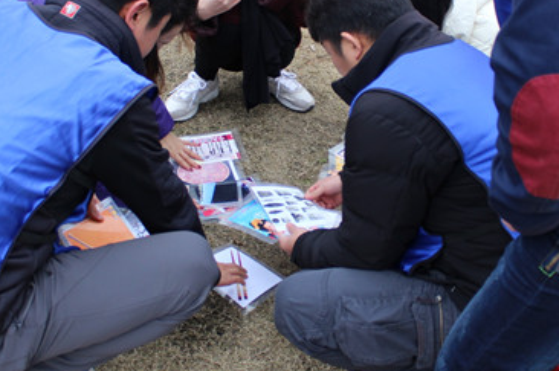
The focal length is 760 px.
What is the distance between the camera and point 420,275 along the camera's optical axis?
196 cm

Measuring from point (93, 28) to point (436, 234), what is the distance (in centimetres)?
97

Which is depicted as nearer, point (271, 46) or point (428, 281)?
point (428, 281)

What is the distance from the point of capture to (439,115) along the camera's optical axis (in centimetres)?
167

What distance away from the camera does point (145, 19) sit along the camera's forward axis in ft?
6.41

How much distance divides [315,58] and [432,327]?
2.01 m

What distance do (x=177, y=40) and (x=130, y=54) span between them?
1737 mm

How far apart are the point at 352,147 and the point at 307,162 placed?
1.13 meters

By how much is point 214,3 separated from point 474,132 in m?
1.38

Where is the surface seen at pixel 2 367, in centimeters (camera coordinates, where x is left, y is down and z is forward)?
(60, 39, 170)

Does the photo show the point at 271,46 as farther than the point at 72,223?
Yes

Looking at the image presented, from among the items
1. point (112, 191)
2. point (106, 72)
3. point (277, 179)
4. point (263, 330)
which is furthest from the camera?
point (277, 179)

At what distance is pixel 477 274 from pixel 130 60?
3.29 ft

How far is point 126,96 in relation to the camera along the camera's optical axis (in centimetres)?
161

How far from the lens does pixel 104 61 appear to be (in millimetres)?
1615

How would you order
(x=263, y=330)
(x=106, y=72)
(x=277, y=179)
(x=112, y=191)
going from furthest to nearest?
(x=277, y=179), (x=263, y=330), (x=112, y=191), (x=106, y=72)

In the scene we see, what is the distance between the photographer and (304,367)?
2.12 m

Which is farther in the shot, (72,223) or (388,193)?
(72,223)

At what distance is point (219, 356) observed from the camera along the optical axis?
212 cm

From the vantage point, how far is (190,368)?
2.08 m

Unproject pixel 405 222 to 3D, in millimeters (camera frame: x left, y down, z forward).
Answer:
(-303, 87, 1813)

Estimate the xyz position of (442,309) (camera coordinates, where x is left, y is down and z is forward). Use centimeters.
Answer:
(-40, 30, 187)

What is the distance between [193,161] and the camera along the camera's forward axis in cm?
255
